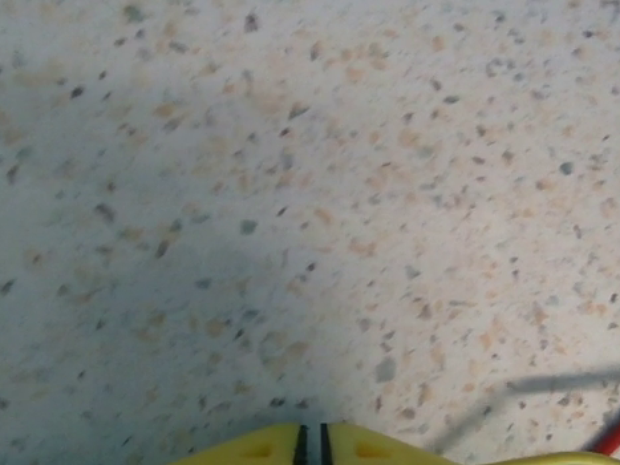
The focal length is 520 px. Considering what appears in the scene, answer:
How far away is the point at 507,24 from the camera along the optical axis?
0.390ft

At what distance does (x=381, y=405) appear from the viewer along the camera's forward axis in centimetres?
10.0

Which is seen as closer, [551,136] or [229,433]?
[229,433]

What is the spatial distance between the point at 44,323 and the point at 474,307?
3.25 inches

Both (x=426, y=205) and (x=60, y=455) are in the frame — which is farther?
(x=426, y=205)

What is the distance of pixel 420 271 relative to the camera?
10.6 centimetres

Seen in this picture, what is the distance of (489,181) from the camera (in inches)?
4.43

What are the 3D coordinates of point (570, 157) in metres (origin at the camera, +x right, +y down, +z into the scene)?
(0.059, -0.017, 0.119)

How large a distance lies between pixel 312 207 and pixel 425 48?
0.143 ft

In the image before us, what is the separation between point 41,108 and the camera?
9.1 cm

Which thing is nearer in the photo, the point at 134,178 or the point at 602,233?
the point at 134,178

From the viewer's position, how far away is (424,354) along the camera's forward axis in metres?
0.10

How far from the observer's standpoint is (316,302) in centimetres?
9.9

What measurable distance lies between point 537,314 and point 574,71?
0.06 meters

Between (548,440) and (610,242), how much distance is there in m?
0.05

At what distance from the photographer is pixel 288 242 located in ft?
0.33

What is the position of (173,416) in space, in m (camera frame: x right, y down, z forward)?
(-0.024, 0.033, 0.090)

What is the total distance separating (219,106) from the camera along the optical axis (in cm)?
10.0

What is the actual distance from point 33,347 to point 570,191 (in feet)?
0.37

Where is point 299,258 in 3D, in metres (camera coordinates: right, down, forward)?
(-0.002, 0.005, 0.100)

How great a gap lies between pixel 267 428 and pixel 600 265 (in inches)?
3.32
